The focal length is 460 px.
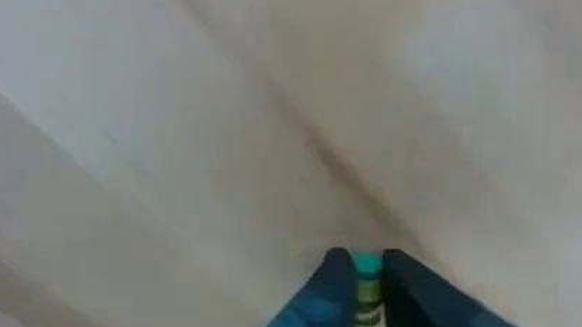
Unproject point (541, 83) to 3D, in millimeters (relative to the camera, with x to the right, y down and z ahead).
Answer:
(56, -18, 100)

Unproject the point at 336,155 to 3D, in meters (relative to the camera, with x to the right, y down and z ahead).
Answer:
(0.011, -0.002, 0.109)

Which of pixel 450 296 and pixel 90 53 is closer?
pixel 450 296

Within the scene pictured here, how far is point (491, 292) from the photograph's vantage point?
113 mm

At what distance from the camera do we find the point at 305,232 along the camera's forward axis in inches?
4.51

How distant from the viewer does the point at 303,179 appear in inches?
4.38

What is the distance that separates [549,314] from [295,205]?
7.3cm

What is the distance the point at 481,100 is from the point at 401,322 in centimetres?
5.3

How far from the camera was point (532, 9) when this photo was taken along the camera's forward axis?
0.315 ft

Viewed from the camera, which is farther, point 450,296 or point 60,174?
point 60,174

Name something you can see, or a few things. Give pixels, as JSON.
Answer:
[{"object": "crayon", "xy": [366, 290]}]

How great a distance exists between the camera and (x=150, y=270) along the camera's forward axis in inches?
4.80

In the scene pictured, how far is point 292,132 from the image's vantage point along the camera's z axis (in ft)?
0.36

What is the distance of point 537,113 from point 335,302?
65 millimetres

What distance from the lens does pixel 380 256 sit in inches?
4.44

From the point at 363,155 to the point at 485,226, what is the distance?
35 millimetres

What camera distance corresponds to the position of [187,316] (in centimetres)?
12.4

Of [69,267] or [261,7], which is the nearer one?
[261,7]
